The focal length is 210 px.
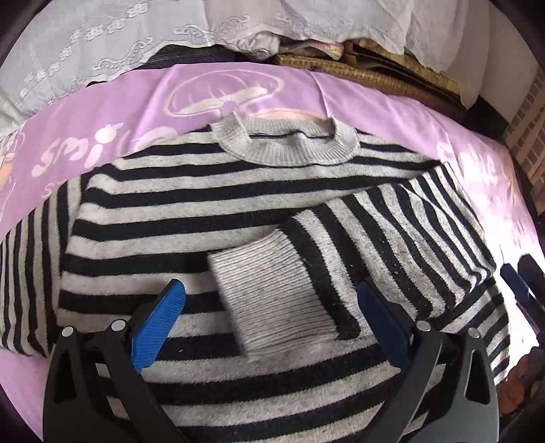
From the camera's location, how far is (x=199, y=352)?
0.09 m

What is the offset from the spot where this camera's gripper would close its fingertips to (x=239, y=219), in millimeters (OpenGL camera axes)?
(-21, 37, -15)

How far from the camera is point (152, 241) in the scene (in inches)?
4.90

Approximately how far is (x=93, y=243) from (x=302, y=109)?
25.6 centimetres

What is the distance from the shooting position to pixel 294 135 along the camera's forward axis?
19.7cm

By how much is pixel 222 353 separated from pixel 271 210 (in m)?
0.10

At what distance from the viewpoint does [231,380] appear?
0.09 meters

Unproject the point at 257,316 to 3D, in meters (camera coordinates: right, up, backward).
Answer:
(-0.007, -0.050, -0.105)

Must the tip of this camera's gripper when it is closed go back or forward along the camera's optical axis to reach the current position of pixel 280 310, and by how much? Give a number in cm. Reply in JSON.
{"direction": "back", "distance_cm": 2.3}

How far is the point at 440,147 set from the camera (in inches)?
9.14

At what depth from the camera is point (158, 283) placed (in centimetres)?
11.0

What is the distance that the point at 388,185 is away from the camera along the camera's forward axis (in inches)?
6.46

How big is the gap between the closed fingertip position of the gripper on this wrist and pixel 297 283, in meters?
0.02

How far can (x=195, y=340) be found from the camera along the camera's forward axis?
9.6 centimetres

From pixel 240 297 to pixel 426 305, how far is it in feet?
0.41

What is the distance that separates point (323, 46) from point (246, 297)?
0.51m

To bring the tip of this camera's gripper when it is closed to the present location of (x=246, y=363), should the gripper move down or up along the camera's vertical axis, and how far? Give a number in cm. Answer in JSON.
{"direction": "down", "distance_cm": 3.9}

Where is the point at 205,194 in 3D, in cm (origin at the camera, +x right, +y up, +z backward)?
(-5.0, 2.2, -15.4)

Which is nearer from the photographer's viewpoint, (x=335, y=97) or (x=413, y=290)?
(x=413, y=290)

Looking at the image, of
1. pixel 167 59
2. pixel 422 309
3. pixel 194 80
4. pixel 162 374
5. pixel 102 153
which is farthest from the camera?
pixel 167 59

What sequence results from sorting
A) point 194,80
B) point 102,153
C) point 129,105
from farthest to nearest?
1. point 194,80
2. point 129,105
3. point 102,153

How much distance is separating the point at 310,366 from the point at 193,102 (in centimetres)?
29.1

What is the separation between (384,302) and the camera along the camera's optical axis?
0.265 ft

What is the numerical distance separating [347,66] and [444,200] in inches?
15.75

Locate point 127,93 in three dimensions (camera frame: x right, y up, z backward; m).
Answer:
(-0.225, 0.205, -0.226)

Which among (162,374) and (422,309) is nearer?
(162,374)

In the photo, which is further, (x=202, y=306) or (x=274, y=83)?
(x=274, y=83)
